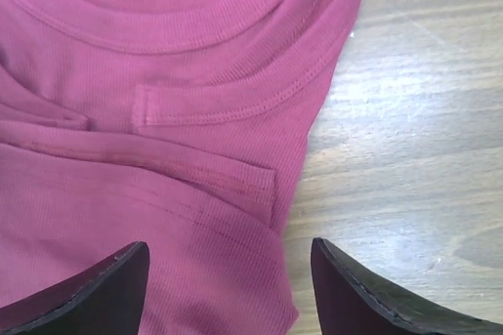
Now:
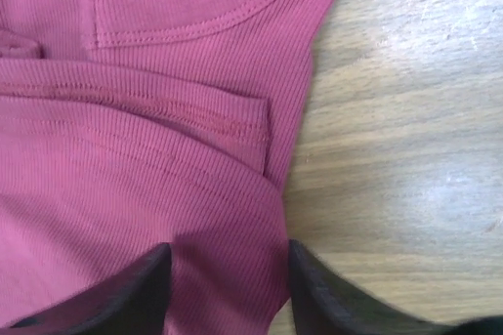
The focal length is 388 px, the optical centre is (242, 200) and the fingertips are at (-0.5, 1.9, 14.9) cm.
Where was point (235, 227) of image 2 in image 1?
[250, 267]
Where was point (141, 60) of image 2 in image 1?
[177, 136]
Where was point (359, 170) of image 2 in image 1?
[339, 223]
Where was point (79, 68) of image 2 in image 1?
[131, 140]
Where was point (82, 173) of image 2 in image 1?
[122, 223]
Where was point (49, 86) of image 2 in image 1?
[104, 152]
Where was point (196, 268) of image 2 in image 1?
[217, 298]
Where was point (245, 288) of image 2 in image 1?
[259, 314]
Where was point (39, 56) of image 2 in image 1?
[90, 127]
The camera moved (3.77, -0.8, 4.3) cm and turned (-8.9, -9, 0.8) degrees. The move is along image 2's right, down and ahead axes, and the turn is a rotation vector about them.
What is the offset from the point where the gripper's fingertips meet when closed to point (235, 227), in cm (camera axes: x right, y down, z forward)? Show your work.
Match in image 1: (250, 267)
Lens distortion: small
With the camera's turn undone = (250, 267) rotated by (8.9, 9, -0.8) degrees = (312, 206)
Disparity in x = 312 - 235 = 77 px
Pixels from centre = 312 - 242 = 70 px
Depth = (focal length * move right - pixels from centre * move ahead) / disparity = (388 * 3.77 - 70 * 4.3) / 77 = (1462.76 - 301) / 77 = 1161.76 / 77 = 15.1 cm
Right of the camera = (x - centre x) * depth / focal length = (235 - 242) * 15.1 / 388 = -0.3 cm
Down from the camera = (y - centre y) * depth / focal length = (227 - 200) * 15.1 / 388 = 1.1 cm
Offset = (right, down, depth) - fingertips = (-0.3, 1.1, 15.1) - (-0.5, 1.9, 14.9) = (0.2, -0.8, 0.2) cm
Would closing now pinch that exact spot? maybe
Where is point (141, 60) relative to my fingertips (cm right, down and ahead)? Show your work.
Match in image 1: (177, 136)
Lens distortion: small
With the camera's turn undone = (177, 136) rotated by (8.9, 9, -0.8) degrees = (236, 74)
Disparity in x = 236 - 141 = 95 px
Pixels from centre = 236 - 242 = -6 px
Depth = (focal length * move right - pixels from centre * move ahead) / disparity = (388 * 3.77 - (-6) * 4.3) / 95 = (1462.76 - (-25.8)) / 95 = 1488.56 / 95 = 15.7 cm
Right of the camera = (x - centre x) * depth / focal length = (141 - 242) * 15.7 / 388 = -4.1 cm
Down from the camera = (y - centre y) * depth / focal length = (60 - 200) * 15.7 / 388 = -5.7 cm
Offset = (right, down, depth) - fingertips = (-4.1, -5.7, 15.7) - (-0.5, 1.9, 14.9) = (-3.6, -7.6, 0.8) cm
Would closing now pinch that exact spot? no
